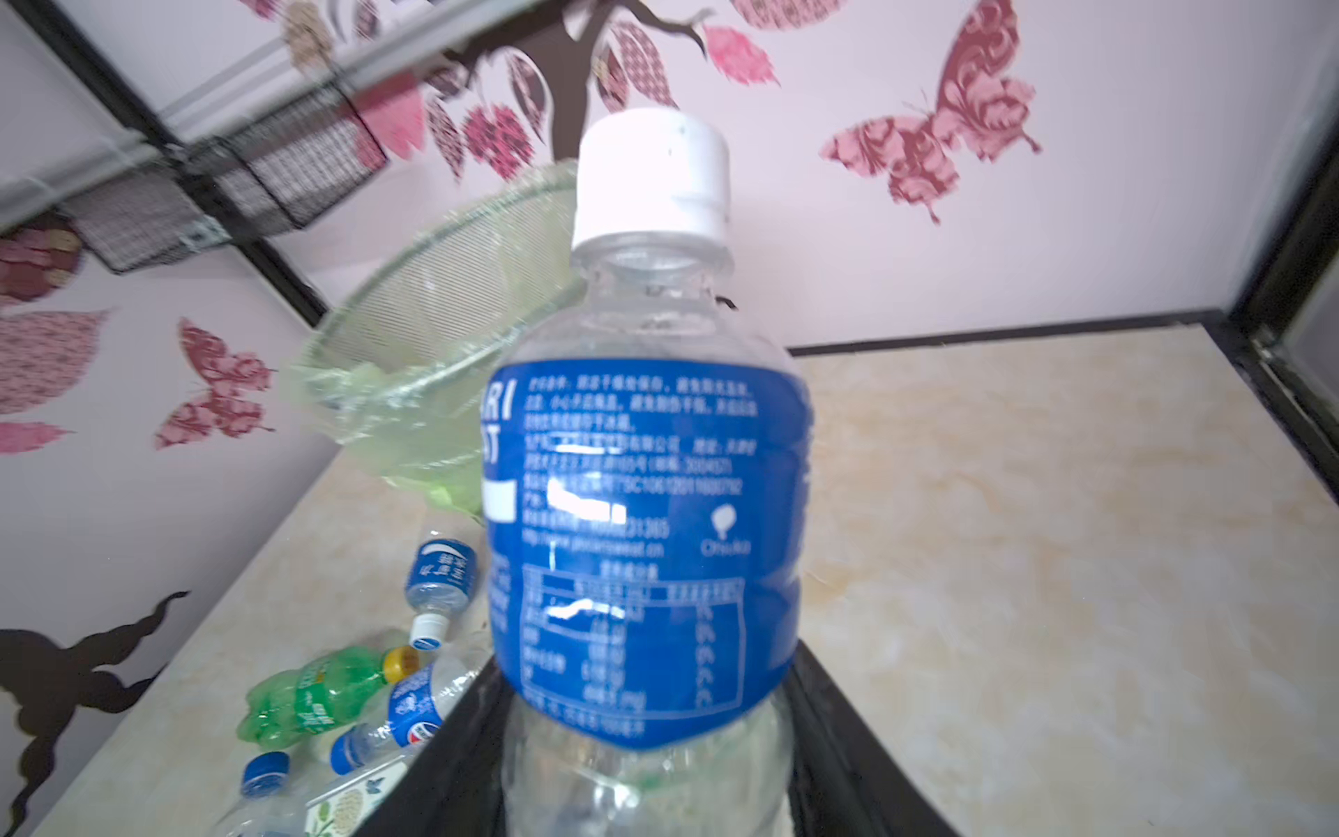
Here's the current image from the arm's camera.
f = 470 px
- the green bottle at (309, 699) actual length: 6.6 inches
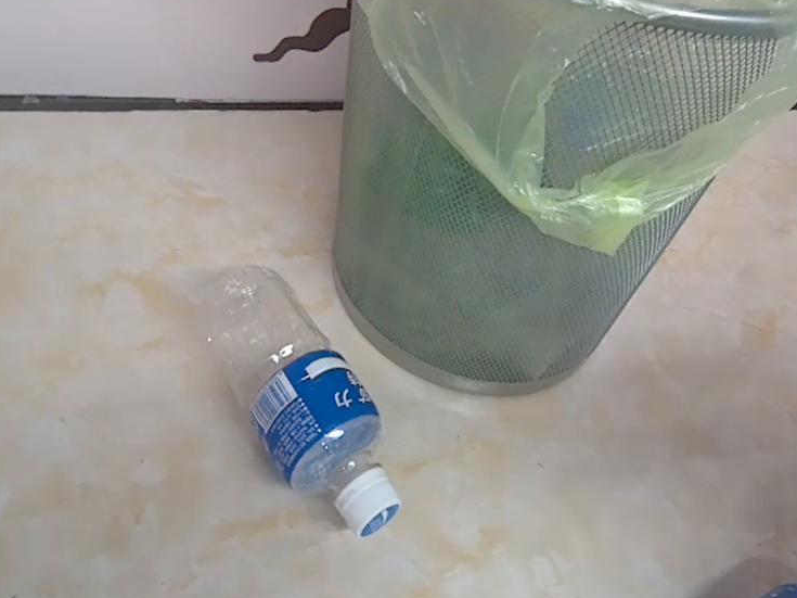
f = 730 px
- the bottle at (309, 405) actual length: 6.6 inches
